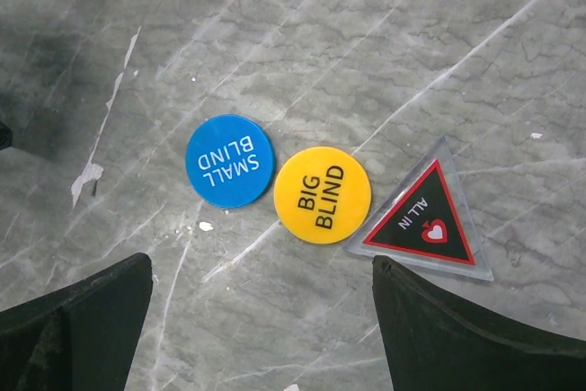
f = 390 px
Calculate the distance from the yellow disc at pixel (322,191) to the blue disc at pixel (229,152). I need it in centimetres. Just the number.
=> 5.4
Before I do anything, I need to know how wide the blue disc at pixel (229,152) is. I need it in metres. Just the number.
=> 0.049
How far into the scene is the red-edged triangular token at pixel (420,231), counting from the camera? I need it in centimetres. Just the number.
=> 18.7
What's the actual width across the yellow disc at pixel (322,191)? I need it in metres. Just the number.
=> 0.049
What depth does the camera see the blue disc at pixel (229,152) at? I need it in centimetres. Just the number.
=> 20.9
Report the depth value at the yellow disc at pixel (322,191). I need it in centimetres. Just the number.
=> 20.0
